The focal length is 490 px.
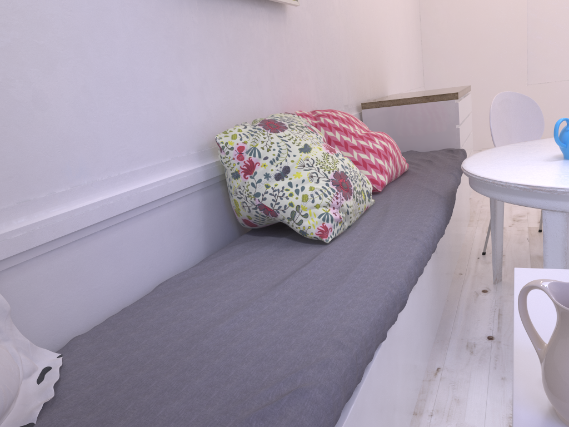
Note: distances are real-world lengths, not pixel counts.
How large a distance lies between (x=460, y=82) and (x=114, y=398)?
591 cm

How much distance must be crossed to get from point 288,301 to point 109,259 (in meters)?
0.53

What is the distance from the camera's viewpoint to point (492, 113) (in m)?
2.53

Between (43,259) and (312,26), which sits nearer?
(43,259)

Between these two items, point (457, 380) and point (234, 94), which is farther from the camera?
point (234, 94)

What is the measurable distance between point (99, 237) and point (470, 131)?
3.42m

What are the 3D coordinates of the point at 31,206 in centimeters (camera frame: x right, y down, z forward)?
(-60, -2, 116)

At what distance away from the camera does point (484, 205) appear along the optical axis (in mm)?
3604

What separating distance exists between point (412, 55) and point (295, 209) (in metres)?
4.42

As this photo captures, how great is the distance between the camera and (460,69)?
5911mm

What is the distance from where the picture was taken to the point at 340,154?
191cm

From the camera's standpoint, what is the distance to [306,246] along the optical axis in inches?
66.0

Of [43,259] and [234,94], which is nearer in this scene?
[43,259]

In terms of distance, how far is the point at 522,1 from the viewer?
5.47m

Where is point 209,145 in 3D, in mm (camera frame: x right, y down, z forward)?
(-282, -255, 1845)

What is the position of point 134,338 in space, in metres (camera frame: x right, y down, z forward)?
(-0.35, 0.29, 1.16)

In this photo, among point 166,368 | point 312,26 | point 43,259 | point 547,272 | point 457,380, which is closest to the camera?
point 547,272

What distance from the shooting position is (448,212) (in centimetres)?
196

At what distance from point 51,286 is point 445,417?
3.83 ft

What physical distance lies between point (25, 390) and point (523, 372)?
91 cm

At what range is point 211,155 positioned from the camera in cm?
185

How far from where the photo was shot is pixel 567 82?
217 inches

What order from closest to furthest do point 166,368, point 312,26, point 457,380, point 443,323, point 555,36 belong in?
point 166,368
point 457,380
point 443,323
point 312,26
point 555,36
